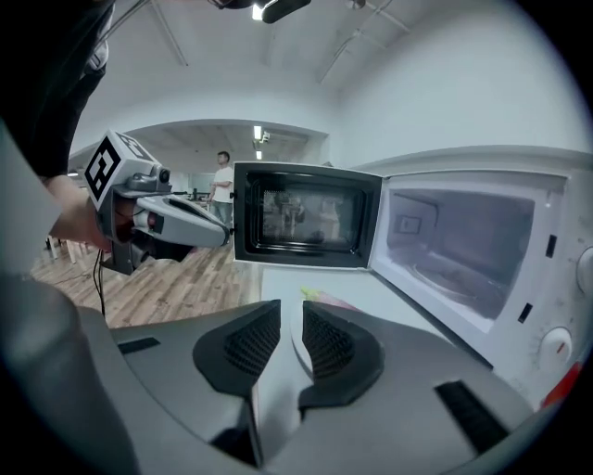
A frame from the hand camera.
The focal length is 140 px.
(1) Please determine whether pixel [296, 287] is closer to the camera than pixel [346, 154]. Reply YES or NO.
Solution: YES.
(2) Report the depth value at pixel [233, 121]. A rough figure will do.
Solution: 1.91 metres.
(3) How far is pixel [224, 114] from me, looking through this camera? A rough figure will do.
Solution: 1.74 metres.
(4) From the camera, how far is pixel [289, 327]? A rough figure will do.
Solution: 0.18 metres.
